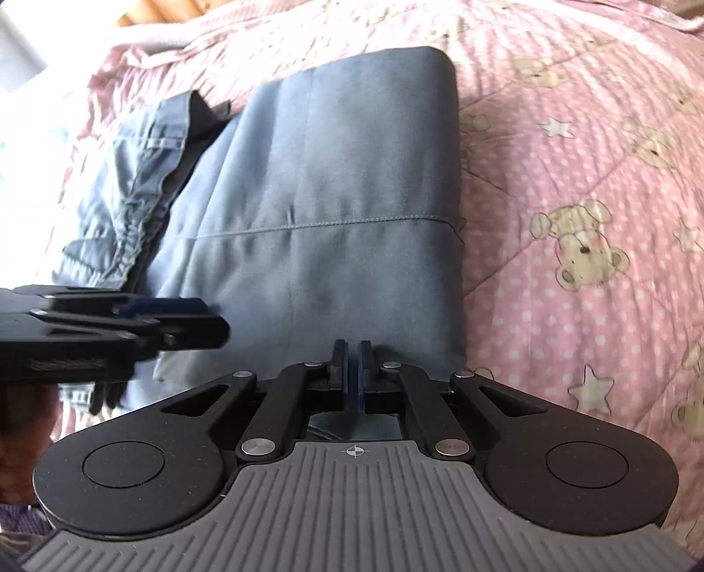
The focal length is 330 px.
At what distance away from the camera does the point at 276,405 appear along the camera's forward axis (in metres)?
0.073

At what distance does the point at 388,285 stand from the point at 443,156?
0.059 metres

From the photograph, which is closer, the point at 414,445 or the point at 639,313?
the point at 414,445

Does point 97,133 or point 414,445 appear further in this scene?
point 97,133

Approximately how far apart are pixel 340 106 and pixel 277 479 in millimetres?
160

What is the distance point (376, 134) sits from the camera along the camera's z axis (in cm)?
13.6

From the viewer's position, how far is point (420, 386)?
8.3 cm

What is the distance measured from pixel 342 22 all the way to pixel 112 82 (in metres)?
0.498

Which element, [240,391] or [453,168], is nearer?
[240,391]

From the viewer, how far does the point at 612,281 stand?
0.384 ft

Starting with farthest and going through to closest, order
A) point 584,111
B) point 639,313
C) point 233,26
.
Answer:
point 233,26 → point 584,111 → point 639,313

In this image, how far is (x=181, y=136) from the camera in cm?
25.3

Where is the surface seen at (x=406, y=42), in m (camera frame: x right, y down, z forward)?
(0.041, -0.221, 0.240)

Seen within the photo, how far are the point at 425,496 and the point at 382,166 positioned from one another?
0.396ft

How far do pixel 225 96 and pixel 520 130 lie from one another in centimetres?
31.5

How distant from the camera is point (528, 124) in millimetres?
163

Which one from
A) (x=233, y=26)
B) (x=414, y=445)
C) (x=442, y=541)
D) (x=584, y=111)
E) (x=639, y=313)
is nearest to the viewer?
(x=442, y=541)

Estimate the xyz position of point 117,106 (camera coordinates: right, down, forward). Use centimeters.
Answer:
(-47.5, -34.9, 44.0)

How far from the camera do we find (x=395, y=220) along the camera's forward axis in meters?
0.125

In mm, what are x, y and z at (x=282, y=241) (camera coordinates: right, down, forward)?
(-36, -20, 147)

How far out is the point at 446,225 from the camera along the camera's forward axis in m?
0.123

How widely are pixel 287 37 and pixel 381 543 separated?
18.43 inches

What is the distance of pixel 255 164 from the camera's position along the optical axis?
169 mm
